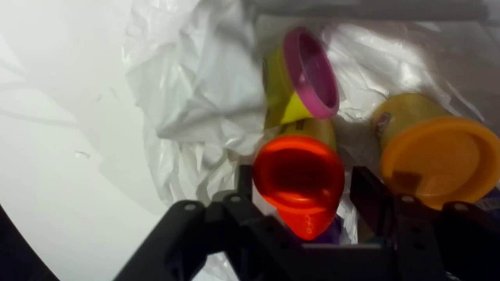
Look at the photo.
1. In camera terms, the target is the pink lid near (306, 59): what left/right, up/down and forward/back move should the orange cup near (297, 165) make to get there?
0.4 cm to the right, then 5.6 cm up, then 0.2 cm back
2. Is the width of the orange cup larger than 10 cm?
no
